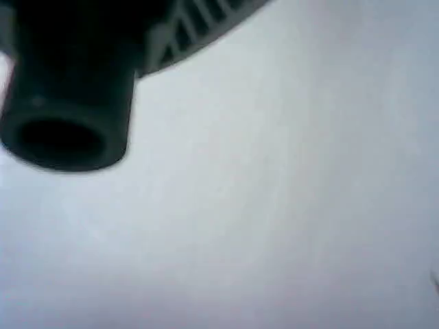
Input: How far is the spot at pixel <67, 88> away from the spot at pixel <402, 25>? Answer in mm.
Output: 199mm
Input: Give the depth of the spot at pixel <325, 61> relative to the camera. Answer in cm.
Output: 19.0cm
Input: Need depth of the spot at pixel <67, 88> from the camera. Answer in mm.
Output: 52mm
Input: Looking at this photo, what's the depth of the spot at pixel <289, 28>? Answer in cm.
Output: 18.6cm
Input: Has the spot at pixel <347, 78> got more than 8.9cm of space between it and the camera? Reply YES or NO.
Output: YES
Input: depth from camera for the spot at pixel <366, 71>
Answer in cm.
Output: 19.1cm
